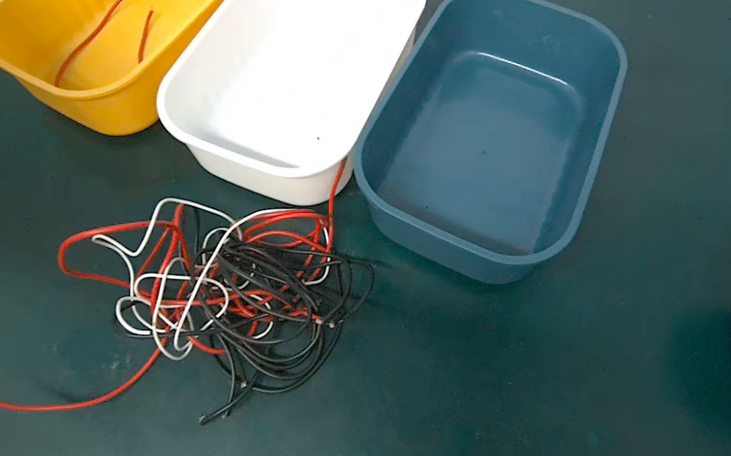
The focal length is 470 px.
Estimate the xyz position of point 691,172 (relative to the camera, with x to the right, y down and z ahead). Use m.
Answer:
(0.287, -0.046, 0.404)

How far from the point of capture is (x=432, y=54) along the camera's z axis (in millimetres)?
419

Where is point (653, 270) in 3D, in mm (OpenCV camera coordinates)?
(227, 31, 363)

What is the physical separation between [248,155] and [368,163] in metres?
0.121

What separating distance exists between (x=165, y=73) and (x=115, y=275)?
0.164m

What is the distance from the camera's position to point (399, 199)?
0.396m

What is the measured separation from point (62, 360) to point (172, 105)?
19.3 centimetres

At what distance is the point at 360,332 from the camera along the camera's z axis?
0.350 meters

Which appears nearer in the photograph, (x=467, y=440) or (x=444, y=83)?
(x=467, y=440)

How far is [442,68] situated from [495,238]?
0.555 ft

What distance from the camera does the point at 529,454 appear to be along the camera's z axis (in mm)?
309

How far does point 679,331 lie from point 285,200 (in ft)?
1.024

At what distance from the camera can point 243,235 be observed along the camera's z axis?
0.380 metres

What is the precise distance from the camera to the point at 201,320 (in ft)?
1.168

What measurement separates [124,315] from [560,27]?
1.388 ft

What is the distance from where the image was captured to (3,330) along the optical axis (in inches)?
14.18

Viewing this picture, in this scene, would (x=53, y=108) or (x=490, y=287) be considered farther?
(x=53, y=108)

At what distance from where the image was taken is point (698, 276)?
1.179ft

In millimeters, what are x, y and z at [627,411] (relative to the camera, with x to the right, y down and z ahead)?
(181, 118, 318)

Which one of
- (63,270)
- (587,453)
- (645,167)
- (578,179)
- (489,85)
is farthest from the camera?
(489,85)

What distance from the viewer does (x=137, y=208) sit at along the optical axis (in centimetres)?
40.5

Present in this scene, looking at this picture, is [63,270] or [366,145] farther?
[63,270]

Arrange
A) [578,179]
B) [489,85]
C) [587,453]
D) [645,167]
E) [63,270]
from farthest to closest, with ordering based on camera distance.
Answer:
[489,85]
[645,167]
[63,270]
[578,179]
[587,453]
